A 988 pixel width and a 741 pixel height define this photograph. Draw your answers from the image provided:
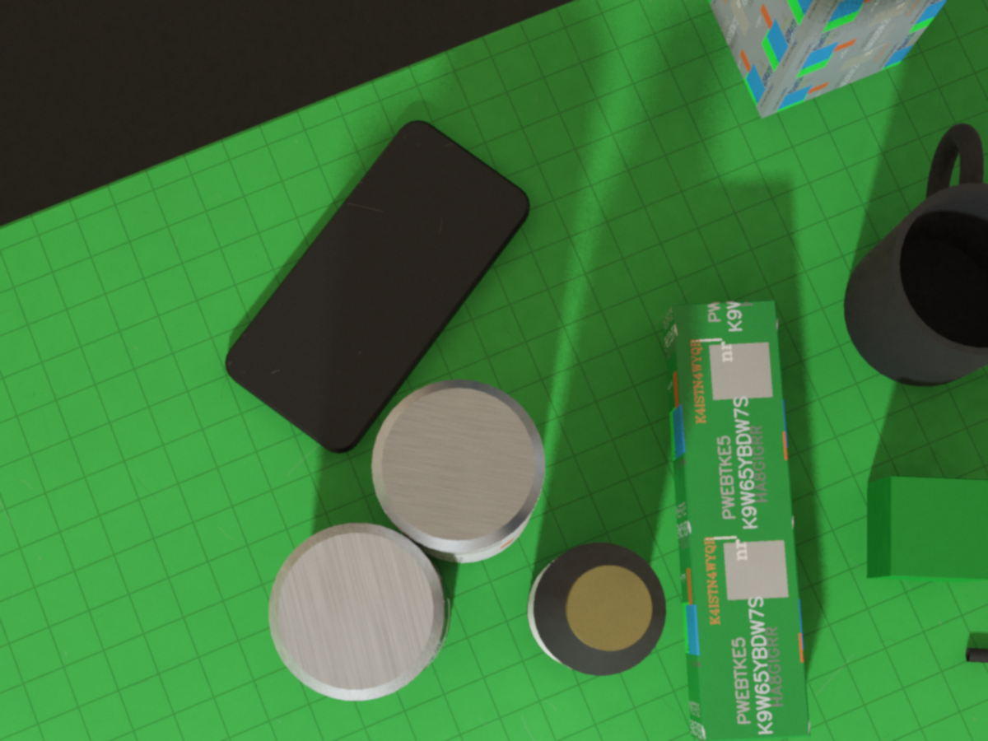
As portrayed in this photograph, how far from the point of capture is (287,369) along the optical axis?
71.3 cm

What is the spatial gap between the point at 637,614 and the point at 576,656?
0.139 ft

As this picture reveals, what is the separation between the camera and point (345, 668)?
581mm

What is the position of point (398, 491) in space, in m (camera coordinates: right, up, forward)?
(-0.036, -0.046, 0.591)

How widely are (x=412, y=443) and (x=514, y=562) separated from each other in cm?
13.5

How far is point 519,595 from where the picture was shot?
70.6 cm

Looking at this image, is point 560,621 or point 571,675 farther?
point 571,675

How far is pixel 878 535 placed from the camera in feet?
2.260

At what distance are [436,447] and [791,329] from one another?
0.213 m

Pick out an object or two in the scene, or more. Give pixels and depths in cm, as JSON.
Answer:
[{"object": "box", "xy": [735, 522], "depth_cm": 67.2}, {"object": "can", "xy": [459, 469], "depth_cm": 59.2}]

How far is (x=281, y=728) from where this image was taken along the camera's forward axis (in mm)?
696

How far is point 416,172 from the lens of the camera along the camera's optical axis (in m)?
0.728

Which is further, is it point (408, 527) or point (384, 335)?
point (384, 335)

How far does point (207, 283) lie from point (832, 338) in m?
0.291

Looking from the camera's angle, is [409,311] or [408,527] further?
[409,311]

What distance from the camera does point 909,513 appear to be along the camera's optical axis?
26.37 inches

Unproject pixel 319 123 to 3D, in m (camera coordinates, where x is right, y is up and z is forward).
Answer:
(-0.082, 0.116, 0.740)

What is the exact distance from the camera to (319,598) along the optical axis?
23.01 inches
